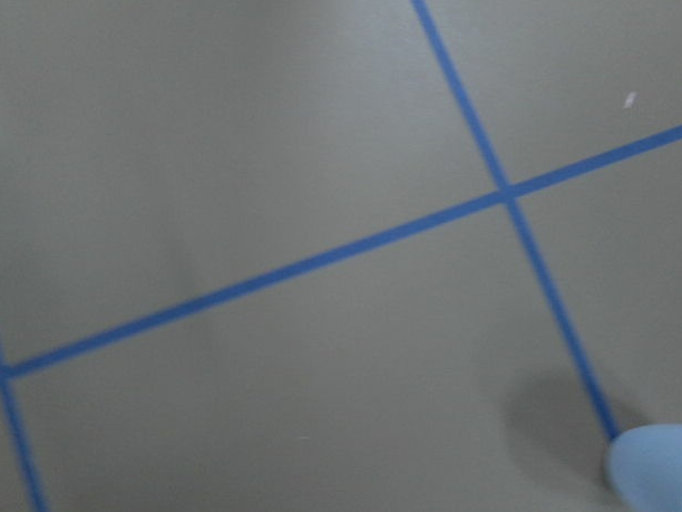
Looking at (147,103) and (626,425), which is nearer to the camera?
(626,425)

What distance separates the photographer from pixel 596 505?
35.7 centimetres

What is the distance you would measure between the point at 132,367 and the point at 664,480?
0.348 metres

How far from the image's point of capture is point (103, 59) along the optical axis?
1.339 feet

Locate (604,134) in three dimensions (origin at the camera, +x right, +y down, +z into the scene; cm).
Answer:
(20.0, -9.2, 39.5)

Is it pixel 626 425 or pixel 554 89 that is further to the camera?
pixel 554 89

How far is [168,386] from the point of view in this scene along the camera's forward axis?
0.371 m

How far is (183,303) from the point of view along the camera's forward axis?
380 mm

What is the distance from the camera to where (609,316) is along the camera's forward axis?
1.232 feet

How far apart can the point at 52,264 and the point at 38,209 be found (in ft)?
0.148

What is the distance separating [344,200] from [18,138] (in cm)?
25.8

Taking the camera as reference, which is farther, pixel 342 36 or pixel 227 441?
pixel 342 36

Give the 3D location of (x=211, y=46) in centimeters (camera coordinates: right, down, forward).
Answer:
(-10.2, -16.5, 40.8)

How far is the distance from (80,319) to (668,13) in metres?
0.508

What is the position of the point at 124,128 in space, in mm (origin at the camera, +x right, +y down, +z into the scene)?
(-167, -98, 400)

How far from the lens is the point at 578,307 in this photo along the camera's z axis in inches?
14.83

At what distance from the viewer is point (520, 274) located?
0.380 meters

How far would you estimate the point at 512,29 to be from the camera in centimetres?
40.7

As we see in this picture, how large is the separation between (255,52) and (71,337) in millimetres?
256

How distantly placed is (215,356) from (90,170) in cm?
17.2

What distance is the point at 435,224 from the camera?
1.267ft
